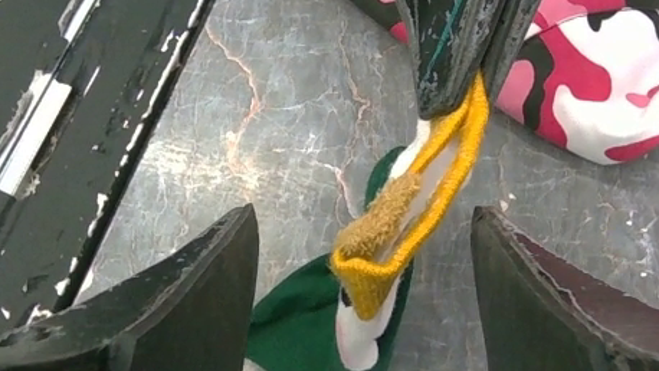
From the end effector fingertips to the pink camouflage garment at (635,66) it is 29.1 centimeters.
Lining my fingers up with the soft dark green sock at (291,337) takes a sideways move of 4.0 centimeters to the left.
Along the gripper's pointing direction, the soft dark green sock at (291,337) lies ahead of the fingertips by 4.7 centimeters.
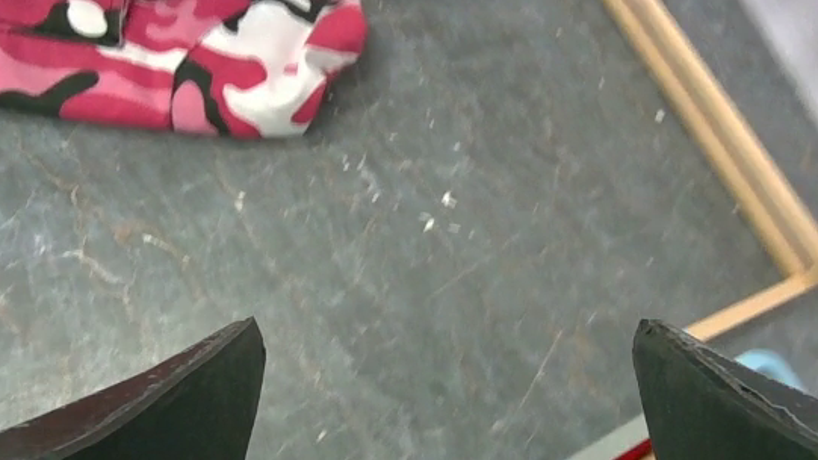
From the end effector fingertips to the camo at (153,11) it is 40.5 centimeters.
